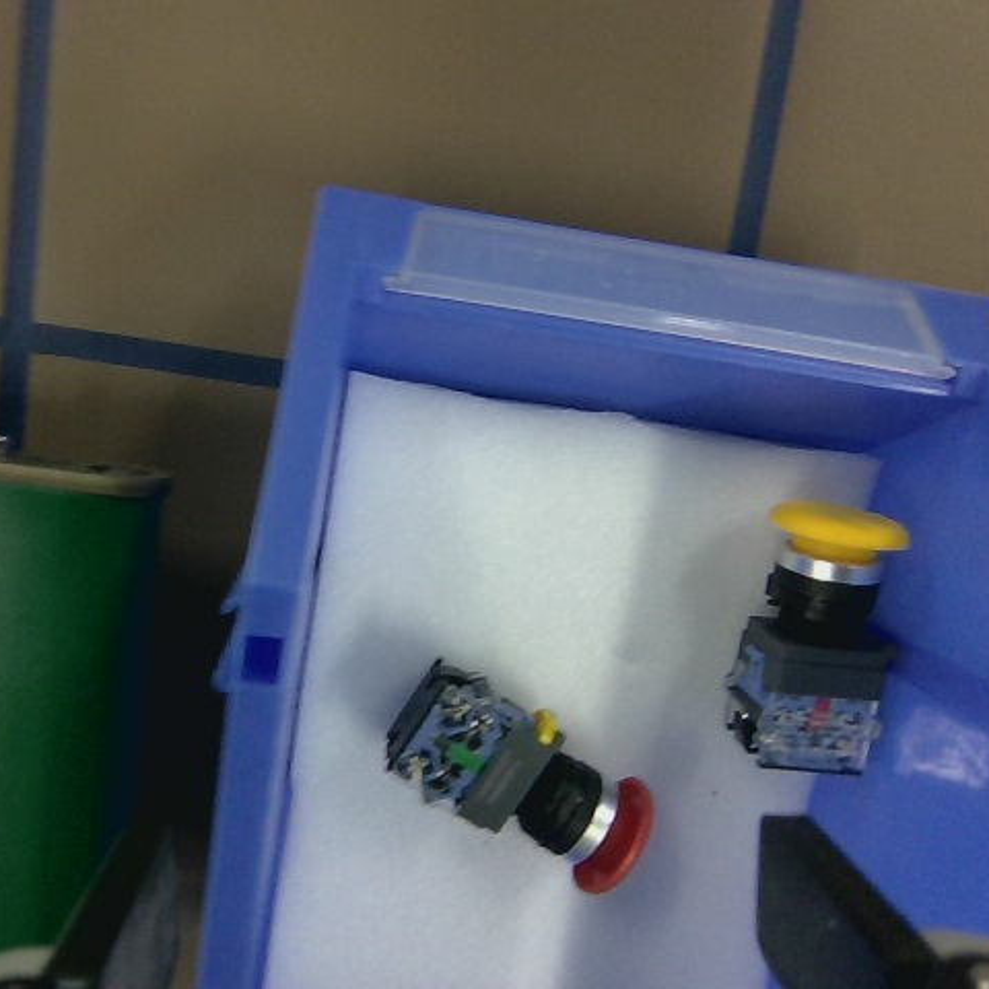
- How far is the yellow button at (x=835, y=534) displaced vertically from the end effector's aim, in the end effector frame?
- Target offset 3 cm up.
- How much must you move, and which ways, to put your fingers on the foam-lined bin at (x=542, y=427)?
- Should be 3 cm right, 6 cm up and 14 cm forward.
- Does aligning the hand with the yellow button at (x=835, y=534) involve moving right?
- yes
- Give the along-axis distance from the fingertip plane to the yellow button at (x=835, y=534).
- Roughly 12 cm.
- Up or down, and how much, to bring the fingers in line with the blue bin at (x=909, y=376) in the wrist camera picture?
- 8 cm up in the tool frame.
- The blue bin at (x=909, y=376), left of the hand or right of it?
- Hmm, right.
